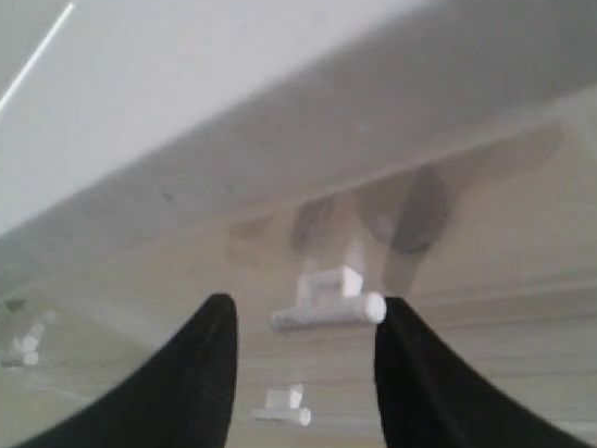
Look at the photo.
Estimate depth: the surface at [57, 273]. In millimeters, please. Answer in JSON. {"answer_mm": 128}
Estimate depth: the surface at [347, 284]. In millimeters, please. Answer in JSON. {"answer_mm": 126}
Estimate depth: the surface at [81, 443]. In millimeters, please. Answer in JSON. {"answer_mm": 66}
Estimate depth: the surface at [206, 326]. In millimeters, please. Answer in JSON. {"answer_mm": 100}
